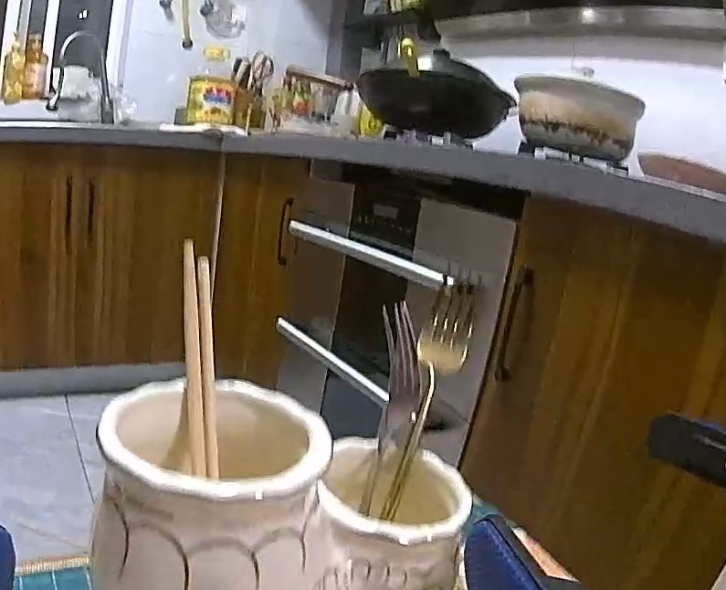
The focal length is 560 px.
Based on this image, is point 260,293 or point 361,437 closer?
point 361,437

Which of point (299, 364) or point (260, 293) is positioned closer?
point (299, 364)

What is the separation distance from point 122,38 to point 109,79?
167 mm

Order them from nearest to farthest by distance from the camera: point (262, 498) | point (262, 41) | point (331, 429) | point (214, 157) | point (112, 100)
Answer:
point (262, 498) < point (331, 429) < point (214, 157) < point (112, 100) < point (262, 41)

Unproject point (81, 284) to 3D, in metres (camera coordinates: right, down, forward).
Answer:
(-0.764, -0.044, 1.405)

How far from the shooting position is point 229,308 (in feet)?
4.994

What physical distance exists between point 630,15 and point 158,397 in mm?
1272

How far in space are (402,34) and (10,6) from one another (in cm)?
140.7

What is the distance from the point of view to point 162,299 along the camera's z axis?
1.554m

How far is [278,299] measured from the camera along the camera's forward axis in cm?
127.3

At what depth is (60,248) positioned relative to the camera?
4.410 ft

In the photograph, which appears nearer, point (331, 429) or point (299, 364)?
point (331, 429)

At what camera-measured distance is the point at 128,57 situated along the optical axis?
1805mm

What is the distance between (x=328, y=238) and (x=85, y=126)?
2.571ft

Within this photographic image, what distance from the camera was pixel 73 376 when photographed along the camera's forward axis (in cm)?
144.9

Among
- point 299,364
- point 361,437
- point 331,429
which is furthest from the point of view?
point 299,364

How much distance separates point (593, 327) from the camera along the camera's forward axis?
622mm

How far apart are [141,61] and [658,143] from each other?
5.557 ft

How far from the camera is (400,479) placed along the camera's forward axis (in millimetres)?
269

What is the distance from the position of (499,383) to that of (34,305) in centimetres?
123.0

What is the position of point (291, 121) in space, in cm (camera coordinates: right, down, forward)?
(-21.0, -56.7, 175.7)

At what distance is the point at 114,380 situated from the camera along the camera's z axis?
1.526 m

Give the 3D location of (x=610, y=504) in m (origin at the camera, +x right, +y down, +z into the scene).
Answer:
(0.300, 0.226, 0.578)
